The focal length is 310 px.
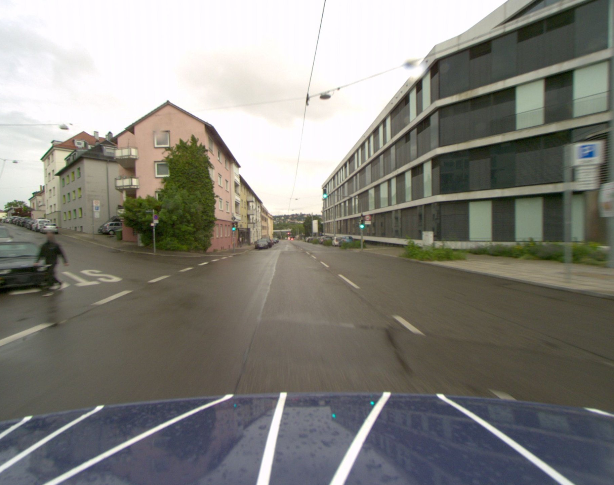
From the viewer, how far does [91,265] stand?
14742 mm

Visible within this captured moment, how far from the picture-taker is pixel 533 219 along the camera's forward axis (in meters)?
21.0

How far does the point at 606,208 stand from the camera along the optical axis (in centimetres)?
1145

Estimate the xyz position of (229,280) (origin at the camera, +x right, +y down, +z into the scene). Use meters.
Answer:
(-2.90, 1.40, 11.03)

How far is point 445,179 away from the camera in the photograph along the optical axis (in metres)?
24.2

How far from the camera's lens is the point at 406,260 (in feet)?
59.4

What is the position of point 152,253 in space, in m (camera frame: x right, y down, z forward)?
(-12.05, 0.86, 22.61)

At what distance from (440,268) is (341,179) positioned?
178 ft

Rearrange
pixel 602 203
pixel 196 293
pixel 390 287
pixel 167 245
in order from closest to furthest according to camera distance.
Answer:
pixel 196 293 < pixel 390 287 < pixel 602 203 < pixel 167 245

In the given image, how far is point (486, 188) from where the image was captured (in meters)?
22.3

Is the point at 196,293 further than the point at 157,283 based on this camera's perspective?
No

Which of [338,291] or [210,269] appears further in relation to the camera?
[210,269]

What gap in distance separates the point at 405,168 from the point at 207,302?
27.1 m

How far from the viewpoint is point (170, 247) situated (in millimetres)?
24906

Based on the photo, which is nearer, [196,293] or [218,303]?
[218,303]

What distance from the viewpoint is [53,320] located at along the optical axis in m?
6.06

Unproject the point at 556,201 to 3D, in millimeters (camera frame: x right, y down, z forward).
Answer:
(15228, -2559, 20231)

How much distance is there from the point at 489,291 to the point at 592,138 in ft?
33.6

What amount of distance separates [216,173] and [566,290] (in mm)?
29864

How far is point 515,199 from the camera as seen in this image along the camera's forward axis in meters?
21.5

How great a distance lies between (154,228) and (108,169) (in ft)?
71.3

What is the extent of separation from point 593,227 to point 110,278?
19.8 meters

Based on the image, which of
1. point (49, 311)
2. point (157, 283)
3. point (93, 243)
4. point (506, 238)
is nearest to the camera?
point (49, 311)
